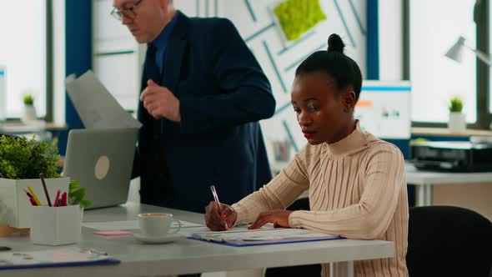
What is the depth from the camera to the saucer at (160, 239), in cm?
284.5
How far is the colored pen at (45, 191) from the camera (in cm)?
291.5
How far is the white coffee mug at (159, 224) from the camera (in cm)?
284.7
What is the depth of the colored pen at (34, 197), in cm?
297.5
